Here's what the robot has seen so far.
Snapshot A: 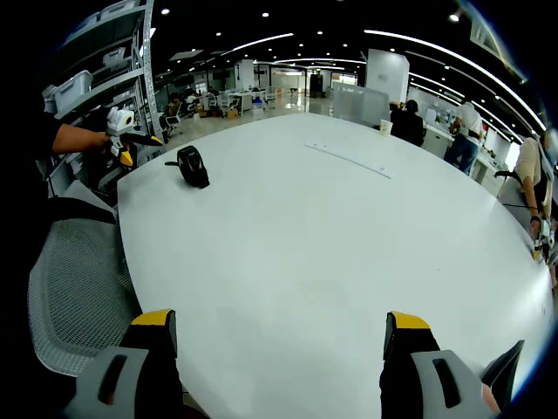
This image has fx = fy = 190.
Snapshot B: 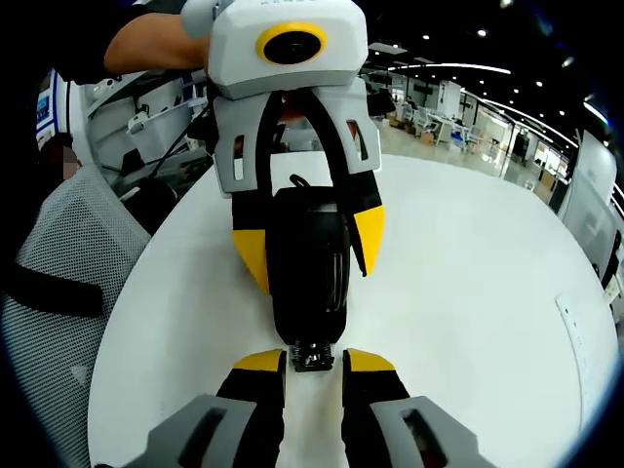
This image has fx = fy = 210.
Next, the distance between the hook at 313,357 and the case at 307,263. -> Approx. 60 mm
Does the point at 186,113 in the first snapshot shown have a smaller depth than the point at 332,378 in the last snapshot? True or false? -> False
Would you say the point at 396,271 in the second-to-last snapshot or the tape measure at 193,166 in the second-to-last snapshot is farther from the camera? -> The tape measure at 193,166 in the second-to-last snapshot
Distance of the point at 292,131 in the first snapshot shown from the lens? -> Approx. 654 mm
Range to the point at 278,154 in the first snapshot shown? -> Approx. 484 mm
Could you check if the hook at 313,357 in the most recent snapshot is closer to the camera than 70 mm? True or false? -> False
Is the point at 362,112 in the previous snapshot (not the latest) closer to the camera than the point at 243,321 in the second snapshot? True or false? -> False
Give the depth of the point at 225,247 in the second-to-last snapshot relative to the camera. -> Approx. 261 mm
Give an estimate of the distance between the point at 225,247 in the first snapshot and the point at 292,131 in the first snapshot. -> Approx. 567 mm
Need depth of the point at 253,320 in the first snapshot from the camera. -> Approx. 186 mm
